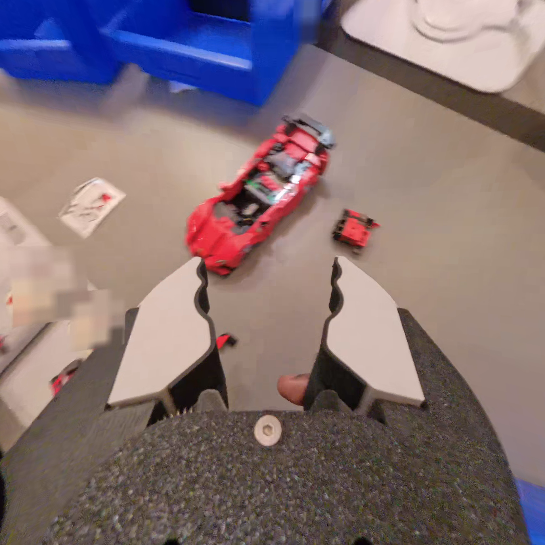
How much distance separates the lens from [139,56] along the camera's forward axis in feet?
0.895

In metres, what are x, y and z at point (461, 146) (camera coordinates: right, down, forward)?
(0.205, -0.137, 0.249)

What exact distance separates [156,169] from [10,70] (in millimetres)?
289

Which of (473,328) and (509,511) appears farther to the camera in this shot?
(473,328)

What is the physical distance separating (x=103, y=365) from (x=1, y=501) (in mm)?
260

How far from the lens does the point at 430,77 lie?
27.7 cm

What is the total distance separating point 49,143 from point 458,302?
522 mm

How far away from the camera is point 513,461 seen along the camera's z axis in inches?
6.83

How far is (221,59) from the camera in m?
0.235

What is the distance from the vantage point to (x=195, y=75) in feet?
0.857

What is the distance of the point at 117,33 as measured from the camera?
0.265m

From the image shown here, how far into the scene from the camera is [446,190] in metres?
0.237

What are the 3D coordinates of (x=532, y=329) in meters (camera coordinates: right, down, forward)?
(0.222, 0.048, 0.195)

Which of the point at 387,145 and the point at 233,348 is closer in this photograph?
the point at 233,348

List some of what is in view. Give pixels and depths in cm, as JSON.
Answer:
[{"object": "part-built red lego car", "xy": [256, 194], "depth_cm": 23.4}, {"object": "plastic bag", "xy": [91, 206], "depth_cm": 27.3}]

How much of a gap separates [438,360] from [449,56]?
39.3cm

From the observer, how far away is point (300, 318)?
217 millimetres

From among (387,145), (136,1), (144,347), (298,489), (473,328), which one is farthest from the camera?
(136,1)
